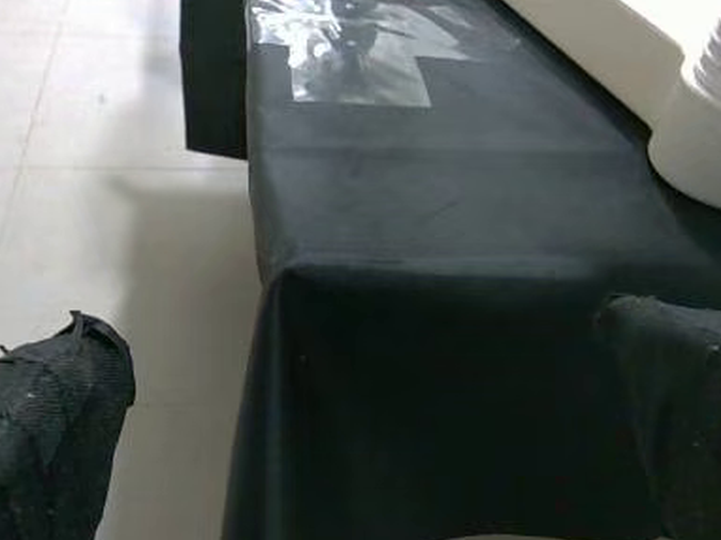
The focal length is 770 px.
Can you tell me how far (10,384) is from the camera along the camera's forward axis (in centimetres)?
7.6

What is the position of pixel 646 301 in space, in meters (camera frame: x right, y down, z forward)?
(0.038, 0.004, 0.104)

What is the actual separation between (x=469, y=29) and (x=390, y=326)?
20.6 cm

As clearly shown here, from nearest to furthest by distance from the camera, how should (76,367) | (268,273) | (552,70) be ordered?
(76,367) < (268,273) < (552,70)

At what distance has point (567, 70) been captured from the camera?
0.369 metres

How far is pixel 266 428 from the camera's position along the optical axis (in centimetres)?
24.0

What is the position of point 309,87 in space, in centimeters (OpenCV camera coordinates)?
(-2.1, -7.5, 31.4)

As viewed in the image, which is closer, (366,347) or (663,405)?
(663,405)

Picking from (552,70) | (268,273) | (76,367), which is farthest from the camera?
(552,70)

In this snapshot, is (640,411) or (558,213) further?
(558,213)

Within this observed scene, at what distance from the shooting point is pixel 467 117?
0.316 meters

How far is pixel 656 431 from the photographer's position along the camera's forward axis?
93mm

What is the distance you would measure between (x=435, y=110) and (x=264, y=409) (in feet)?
0.480

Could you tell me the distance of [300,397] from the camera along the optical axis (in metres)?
0.242

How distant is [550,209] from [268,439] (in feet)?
0.416

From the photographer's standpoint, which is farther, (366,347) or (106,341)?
(366,347)

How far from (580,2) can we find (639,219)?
12.1 cm

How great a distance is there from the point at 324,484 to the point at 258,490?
27mm

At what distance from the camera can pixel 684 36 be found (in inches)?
12.14

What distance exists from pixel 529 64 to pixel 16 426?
1.100 ft

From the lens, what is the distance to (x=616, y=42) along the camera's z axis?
0.333m

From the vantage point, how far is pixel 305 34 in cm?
35.1

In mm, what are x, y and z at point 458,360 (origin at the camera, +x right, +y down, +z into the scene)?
(31, 29, 250)
